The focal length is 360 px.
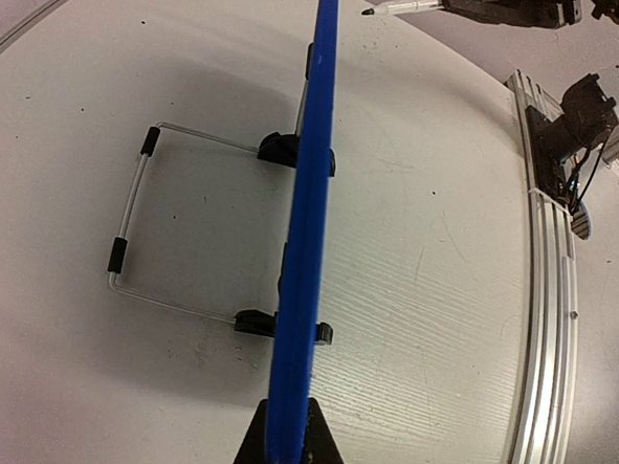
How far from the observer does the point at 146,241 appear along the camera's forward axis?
25.8cm

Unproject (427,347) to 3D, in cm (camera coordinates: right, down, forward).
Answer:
(10.7, 10.3, 29.9)

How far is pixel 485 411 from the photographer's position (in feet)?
0.950

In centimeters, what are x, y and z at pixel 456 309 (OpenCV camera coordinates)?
(14.4, 7.6, 32.4)

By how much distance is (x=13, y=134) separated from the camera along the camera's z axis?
9.86 inches

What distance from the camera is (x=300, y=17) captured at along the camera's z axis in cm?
44.3

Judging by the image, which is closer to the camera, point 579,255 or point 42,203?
point 42,203

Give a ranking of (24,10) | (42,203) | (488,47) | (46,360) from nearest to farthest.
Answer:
1. (46,360)
2. (42,203)
3. (24,10)
4. (488,47)

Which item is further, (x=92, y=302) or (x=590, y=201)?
(x=590, y=201)

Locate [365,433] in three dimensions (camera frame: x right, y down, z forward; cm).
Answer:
(4.6, 15.9, 25.1)

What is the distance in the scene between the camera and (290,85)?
0.376 meters

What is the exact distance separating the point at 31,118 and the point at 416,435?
0.462 m

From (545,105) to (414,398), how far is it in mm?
618

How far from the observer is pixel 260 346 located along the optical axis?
0.255m

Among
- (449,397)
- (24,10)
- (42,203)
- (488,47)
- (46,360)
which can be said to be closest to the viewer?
(46,360)

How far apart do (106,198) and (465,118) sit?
0.461 m

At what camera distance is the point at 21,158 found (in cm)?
24.6

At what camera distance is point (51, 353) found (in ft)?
0.657

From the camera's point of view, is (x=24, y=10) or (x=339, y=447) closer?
(x=339, y=447)

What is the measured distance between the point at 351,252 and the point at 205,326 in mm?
139

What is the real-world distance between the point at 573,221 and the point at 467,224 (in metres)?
0.241

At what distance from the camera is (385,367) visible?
279mm

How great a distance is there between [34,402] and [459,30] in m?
0.774
